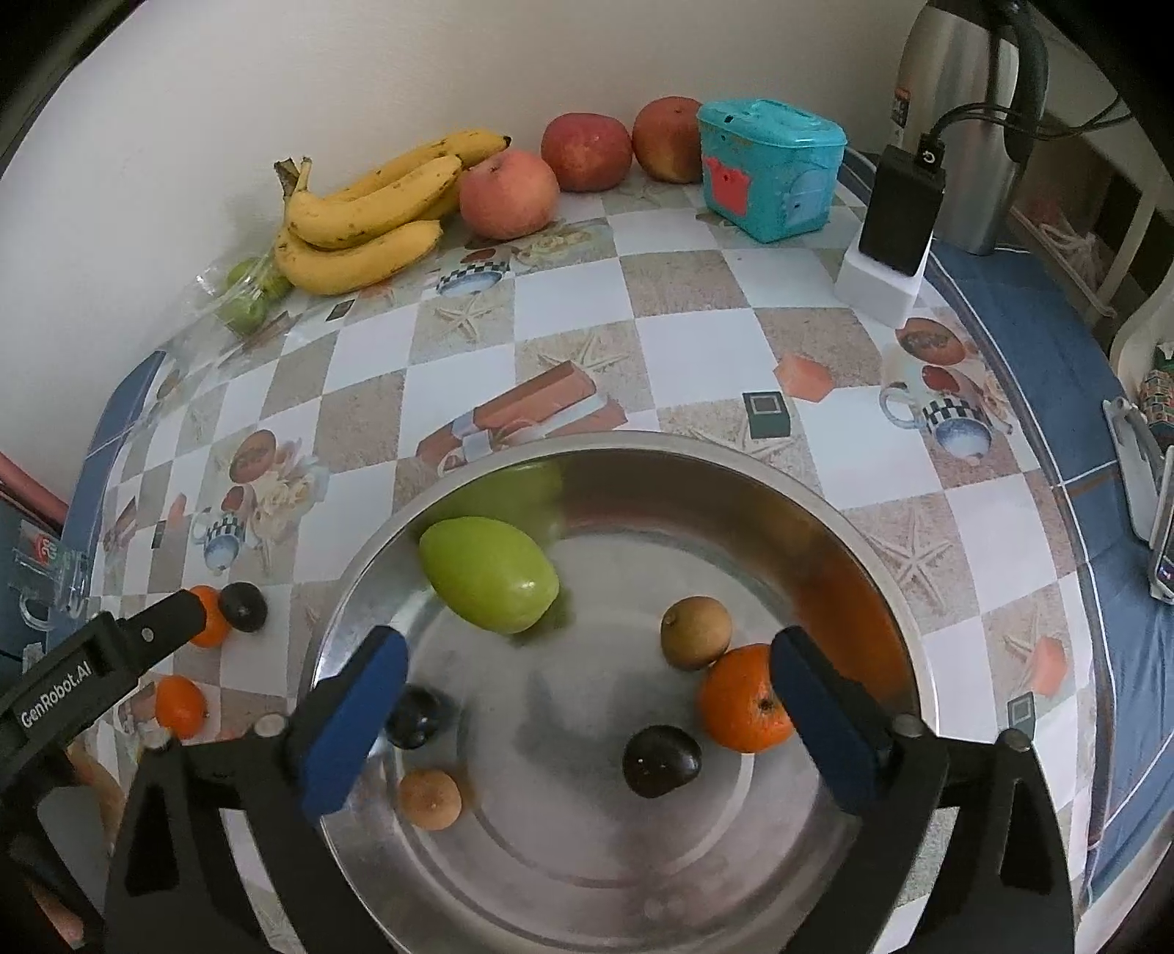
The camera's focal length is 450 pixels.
If you removed whichever of the green mango or the tangerine located at (743,699) is further right in the image, which would remain?
the green mango

If objects are stored in an array ordered by image column, with index 0 at the left, which gets index 0: the green mango or the tangerine located at (743,699)?
the green mango

To group a napkin with the charger, which side of the photo, left or right, should it be placed on?
right

